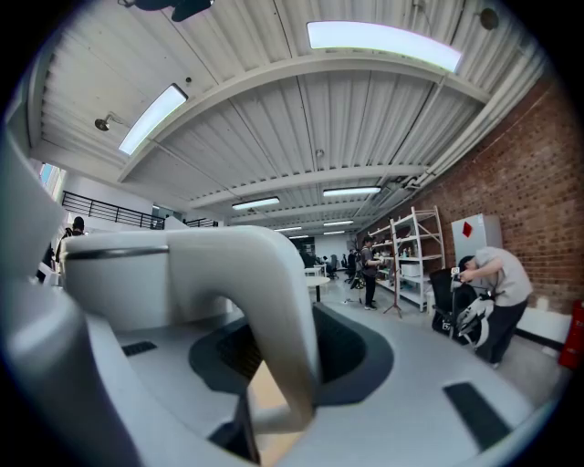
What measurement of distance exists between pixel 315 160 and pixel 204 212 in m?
3.480

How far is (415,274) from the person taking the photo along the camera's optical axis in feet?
7.487

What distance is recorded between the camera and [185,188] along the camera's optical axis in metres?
2.634

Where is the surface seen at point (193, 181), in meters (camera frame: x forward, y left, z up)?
(2.462, 2.119, 1.145)

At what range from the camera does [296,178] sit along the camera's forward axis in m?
2.679

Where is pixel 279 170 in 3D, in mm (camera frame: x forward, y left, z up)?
(2524, 263, 1275)

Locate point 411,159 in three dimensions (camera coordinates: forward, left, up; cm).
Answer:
(204.2, -238.2, 153.5)

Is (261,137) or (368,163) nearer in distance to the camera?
(261,137)

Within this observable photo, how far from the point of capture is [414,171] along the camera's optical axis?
2.118 m

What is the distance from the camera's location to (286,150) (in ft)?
6.516

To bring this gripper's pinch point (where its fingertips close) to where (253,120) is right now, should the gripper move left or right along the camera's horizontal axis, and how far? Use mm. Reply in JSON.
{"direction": "left", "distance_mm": 490}

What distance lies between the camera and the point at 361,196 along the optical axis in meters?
3.942

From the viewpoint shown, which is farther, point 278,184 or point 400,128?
point 278,184

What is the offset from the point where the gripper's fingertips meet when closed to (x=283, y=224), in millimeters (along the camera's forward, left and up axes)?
(5122, 371, 461)

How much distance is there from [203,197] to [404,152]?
4.570 meters

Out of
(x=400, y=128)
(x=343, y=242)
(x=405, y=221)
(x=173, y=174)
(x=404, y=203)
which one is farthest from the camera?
(x=343, y=242)

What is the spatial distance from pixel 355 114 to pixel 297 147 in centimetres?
96.4

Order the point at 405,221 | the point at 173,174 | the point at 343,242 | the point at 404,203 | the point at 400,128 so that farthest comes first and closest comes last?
the point at 343,242 > the point at 404,203 > the point at 405,221 > the point at 173,174 > the point at 400,128

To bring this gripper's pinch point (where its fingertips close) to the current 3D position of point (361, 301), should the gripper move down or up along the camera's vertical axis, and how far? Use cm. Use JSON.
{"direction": "down", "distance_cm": 160.8}

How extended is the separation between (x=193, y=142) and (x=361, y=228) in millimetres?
5901

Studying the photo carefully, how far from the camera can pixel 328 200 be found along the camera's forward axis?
4.180m

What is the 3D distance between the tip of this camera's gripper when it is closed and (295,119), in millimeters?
2013

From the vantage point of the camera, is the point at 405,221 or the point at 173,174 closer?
the point at 173,174

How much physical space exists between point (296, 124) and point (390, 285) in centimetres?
444.5

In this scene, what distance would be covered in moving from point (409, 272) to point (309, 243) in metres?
4.092

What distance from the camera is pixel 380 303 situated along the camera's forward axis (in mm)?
2739

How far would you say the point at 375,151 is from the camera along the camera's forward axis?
200.2cm
